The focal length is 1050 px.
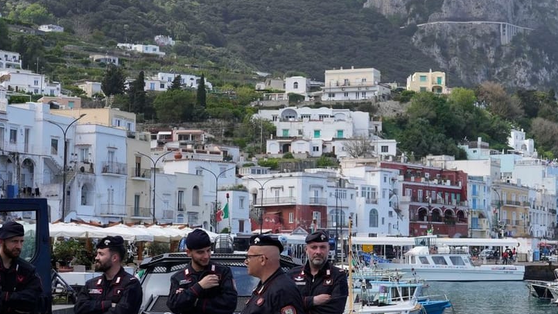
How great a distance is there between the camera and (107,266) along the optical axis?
29.2 ft

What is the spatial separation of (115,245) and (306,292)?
5.52 feet

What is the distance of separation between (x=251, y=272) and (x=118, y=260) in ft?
6.56

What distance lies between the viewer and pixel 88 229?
3641cm

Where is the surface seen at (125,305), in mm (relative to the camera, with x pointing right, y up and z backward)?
(-1247, -1206, -8597)

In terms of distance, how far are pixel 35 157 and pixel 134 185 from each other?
936cm

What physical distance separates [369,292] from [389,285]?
2.97ft

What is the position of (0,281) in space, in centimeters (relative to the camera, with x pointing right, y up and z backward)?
(-221, -99, -846)

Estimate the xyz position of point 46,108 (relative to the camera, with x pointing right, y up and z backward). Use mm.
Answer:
(-15343, 3184, -70947)

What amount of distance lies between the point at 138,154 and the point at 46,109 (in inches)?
407

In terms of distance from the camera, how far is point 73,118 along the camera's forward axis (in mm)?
76343

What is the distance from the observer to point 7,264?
338 inches

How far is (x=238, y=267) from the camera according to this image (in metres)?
10.9

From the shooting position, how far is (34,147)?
7000cm

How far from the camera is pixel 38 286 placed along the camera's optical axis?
870cm

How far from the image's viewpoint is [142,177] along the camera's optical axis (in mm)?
78564

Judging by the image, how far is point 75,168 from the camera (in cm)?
7202
